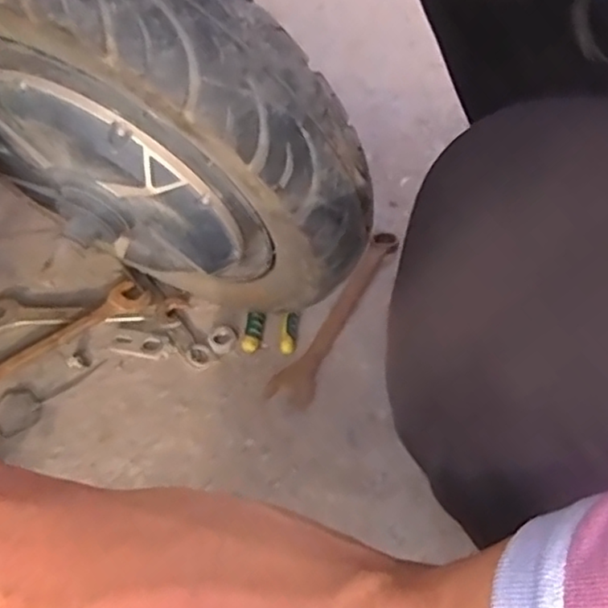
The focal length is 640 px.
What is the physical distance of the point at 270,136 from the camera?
36.4 centimetres

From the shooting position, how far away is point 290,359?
61.6 centimetres

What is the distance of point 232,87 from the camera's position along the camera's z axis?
0.349 metres

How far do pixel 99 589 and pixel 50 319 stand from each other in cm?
45.3

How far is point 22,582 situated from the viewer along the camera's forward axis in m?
0.225

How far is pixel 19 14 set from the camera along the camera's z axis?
343 mm

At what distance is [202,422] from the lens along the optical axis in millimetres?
567

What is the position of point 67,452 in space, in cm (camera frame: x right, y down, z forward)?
(-19.7, 12.5, 54.5)

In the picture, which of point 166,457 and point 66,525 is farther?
point 166,457

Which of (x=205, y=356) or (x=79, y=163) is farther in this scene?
(x=205, y=356)

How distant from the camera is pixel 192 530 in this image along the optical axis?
0.236 meters

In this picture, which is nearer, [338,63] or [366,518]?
[366,518]

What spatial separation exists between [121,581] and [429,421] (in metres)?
0.118

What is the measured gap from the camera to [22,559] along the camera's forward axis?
230mm

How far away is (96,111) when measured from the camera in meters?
0.403

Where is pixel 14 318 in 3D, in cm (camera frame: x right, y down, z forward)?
(-27.6, 1.4, 62.6)

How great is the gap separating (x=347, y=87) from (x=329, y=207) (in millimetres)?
646

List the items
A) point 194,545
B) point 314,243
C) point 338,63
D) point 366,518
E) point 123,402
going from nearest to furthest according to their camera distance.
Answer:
point 194,545
point 314,243
point 366,518
point 123,402
point 338,63

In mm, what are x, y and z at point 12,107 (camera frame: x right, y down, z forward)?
(-186, -126, 425)

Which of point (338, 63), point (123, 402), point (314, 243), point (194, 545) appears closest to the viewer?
point (194, 545)

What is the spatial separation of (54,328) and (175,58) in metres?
0.371

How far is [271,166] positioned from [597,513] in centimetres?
27.1

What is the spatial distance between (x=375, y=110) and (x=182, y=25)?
2.115ft
